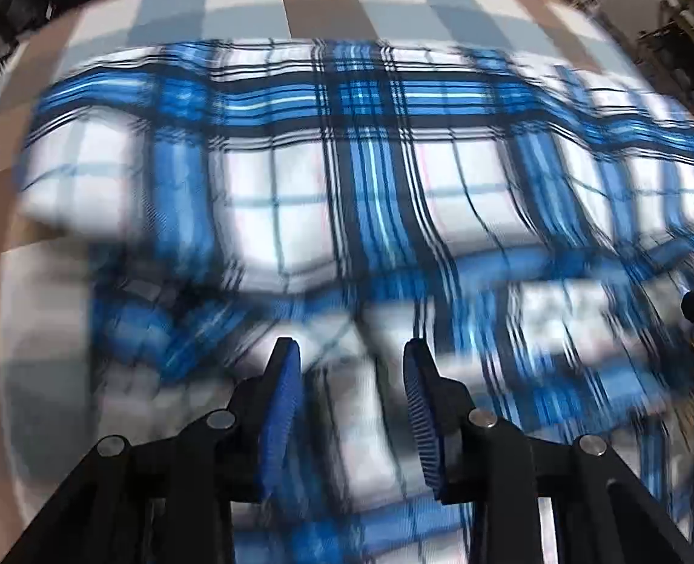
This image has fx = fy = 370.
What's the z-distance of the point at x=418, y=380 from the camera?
9.8 cm

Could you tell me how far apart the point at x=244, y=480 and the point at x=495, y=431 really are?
5.3 cm

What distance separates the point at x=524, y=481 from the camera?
5.7 cm

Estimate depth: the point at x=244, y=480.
6.4 cm

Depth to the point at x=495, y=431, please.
7.2 cm

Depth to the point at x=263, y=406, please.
8.4 cm

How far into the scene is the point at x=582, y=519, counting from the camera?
4.8 cm

